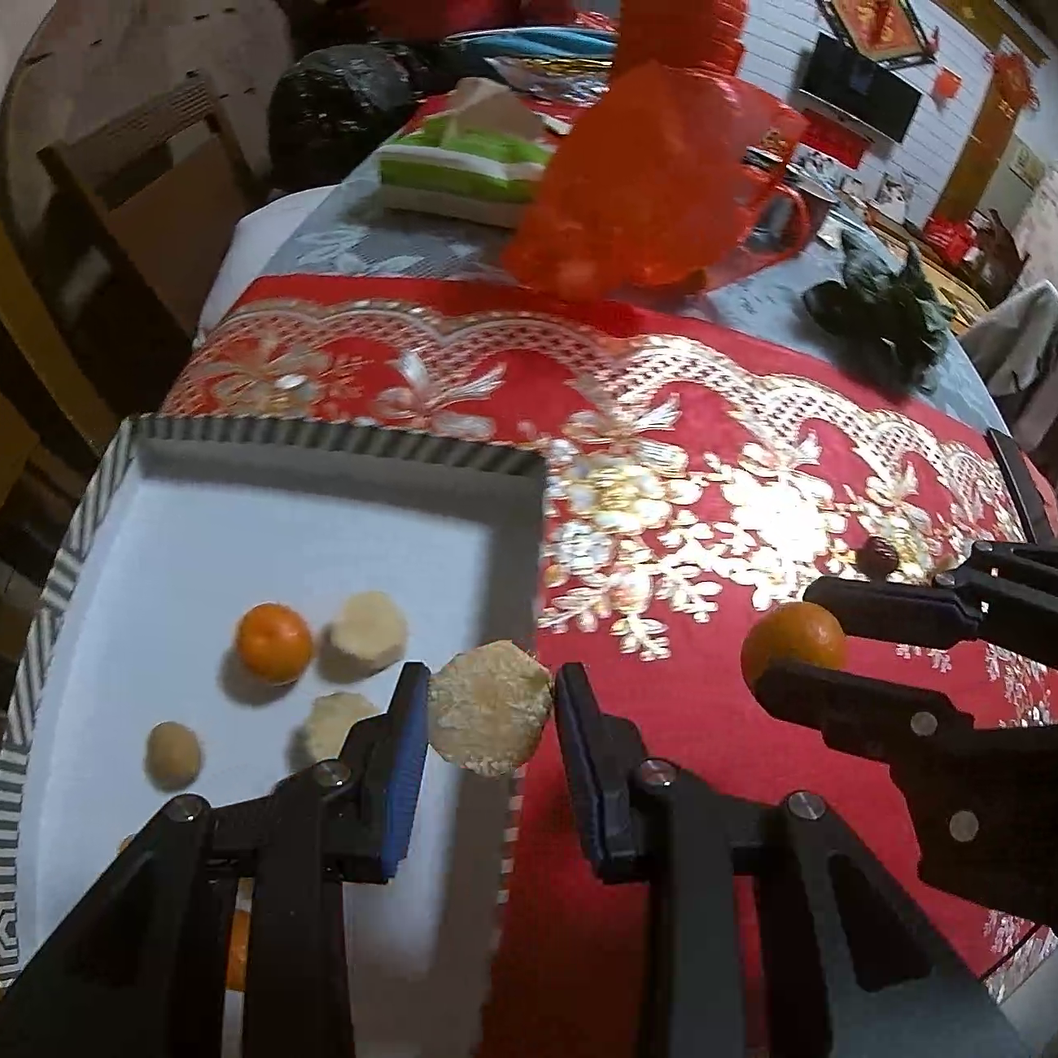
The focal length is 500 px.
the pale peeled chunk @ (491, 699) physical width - 28 mm
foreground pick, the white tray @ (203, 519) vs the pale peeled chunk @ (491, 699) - the pale peeled chunk
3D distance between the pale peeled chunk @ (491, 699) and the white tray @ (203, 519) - 193 mm
